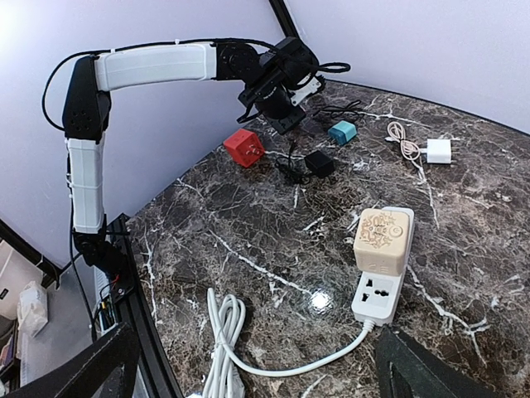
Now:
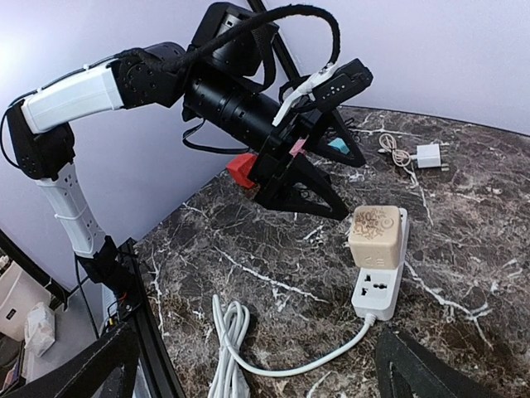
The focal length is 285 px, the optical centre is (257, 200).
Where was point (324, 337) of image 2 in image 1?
[320, 339]
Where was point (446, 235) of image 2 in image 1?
[452, 241]
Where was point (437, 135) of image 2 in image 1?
[448, 128]
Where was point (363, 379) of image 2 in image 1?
[358, 385]
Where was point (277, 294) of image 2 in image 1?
[273, 289]
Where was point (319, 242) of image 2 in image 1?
[319, 235]
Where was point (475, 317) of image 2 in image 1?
[473, 332]
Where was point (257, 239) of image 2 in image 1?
[255, 225]
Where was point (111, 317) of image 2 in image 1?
[103, 299]
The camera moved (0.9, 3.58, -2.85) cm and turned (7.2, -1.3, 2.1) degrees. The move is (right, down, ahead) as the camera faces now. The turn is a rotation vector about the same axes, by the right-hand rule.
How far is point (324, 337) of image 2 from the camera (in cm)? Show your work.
In image 1: (320, 339)
Lens distortion: too large to triangulate
Depth ~ 32.0 cm
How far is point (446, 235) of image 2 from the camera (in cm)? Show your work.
In image 1: (452, 241)
Lens distortion: too large to triangulate
Depth ~ 33.0 cm
